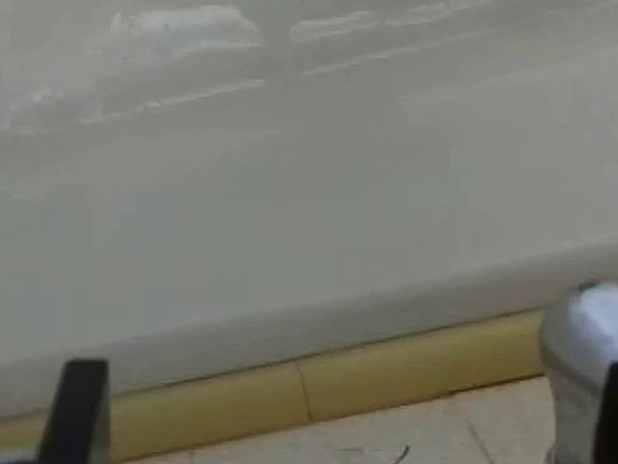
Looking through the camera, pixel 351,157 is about 45.0 centimetres away.
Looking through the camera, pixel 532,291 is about 39.6 centimetres away.
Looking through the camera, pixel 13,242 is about 40.8 centimetres away.
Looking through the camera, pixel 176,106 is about 46.9 centimetres away.
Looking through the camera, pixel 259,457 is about 35.6 centimetres away.
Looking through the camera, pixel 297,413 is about 37.3 centimetres away.
